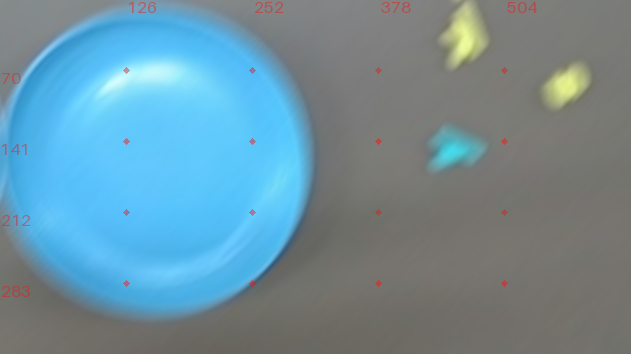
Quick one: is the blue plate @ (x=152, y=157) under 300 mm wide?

yes

